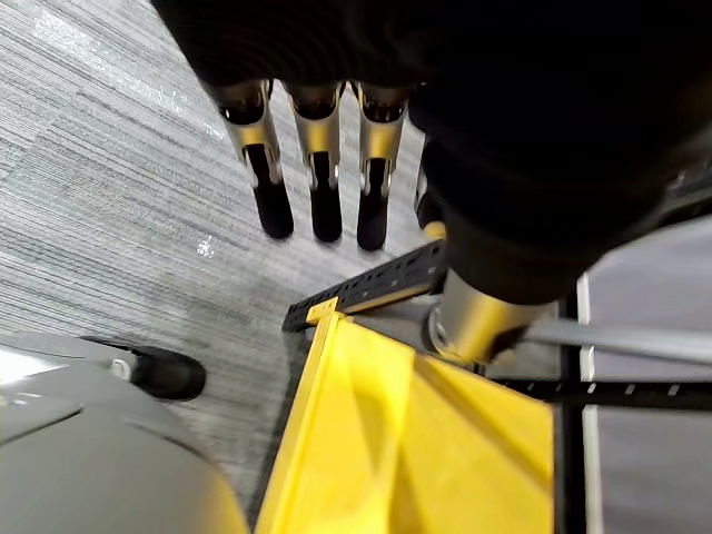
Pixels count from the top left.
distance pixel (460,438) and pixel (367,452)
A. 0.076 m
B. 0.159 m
B

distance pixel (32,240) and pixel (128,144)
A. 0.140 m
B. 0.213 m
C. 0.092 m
B

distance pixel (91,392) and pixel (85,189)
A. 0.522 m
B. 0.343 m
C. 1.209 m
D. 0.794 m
A

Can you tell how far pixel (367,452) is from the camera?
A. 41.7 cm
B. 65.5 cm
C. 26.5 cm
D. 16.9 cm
A

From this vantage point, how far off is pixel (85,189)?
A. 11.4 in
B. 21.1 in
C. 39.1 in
B

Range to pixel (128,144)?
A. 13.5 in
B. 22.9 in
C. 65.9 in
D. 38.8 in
B

